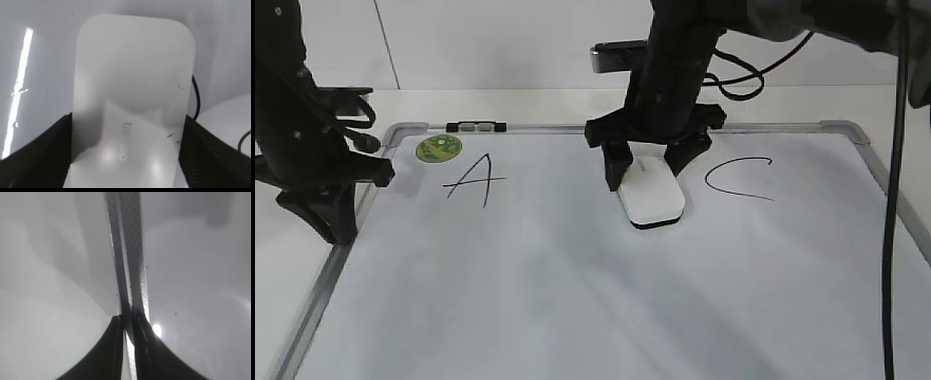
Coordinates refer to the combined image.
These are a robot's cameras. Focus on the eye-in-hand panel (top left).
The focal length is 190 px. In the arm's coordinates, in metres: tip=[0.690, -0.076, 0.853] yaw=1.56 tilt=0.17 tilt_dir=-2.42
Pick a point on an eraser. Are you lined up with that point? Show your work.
Eraser: pixel (131, 97)
Going straight down, the gripper lands at: (124, 127)
Offset right in the image: about 0.005 m
Offset up in the image: about 0.026 m
Image right, in the arm's axes = (cos(yaw), sin(yaw)) = (cos(1.56), sin(1.56)) = (0.011, 1.000)
Image up, in the arm's axes = (-sin(yaw), cos(yaw)) = (-1.000, 0.011)
Move = offset right * image right + offset up * image up = 0.005 * (0.011, 1.000) + 0.026 * (-1.000, 0.011) = (-0.026, 0.005) m
New position = tip + move = (0.690, -0.076) + (-0.026, 0.005) = (0.664, -0.071) m
Distance to move = sqrt((-0.026)^2 + 0.005^2) = 0.026 m
Lined up (within 0.02 m)? 0.026 >= 0.02, so no
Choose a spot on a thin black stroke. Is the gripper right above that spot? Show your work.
Thin black stroke: pixel (198, 99)
Going straight down, the gripper lands at: (124, 127)
Offset right in the image: about 0.047 m
Offset up in the image: about 0.016 m
Image right, in the arm's axes = (cos(yaw), sin(yaw)) = (cos(1.56), sin(1.56)) = (0.011, 1.000)
Image up, in the arm's axes = (-sin(yaw), cos(yaw)) = (-1.000, 0.011)
Move = offset right * image right + offset up * image up = 0.047 * (0.011, 1.000) + 0.016 * (-1.000, 0.011) = (-0.015, 0.047) m
New position = tip + move = (0.690, -0.076) + (-0.015, 0.047) = (0.675, -0.029) m
Distance to move = sqrt((-0.015)^2 + 0.047^2) = 0.049 m
Lined up (within 0.02 m)? 0.049 >= 0.02, so no
